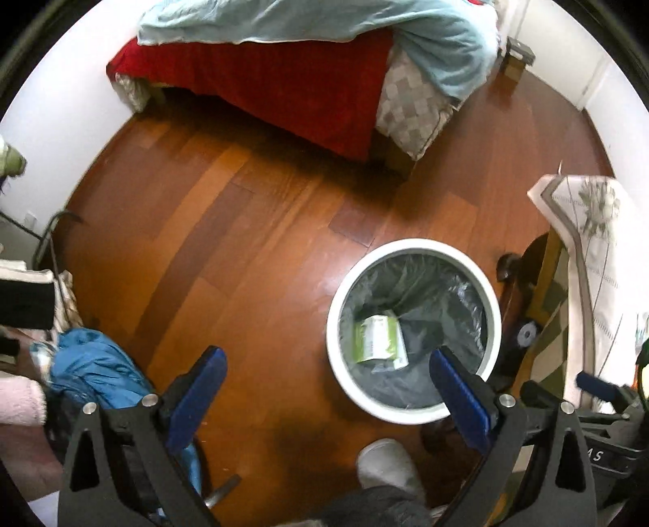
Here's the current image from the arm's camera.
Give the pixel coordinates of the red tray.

no red tray in this image

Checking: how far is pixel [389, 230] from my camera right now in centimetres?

63.8 cm

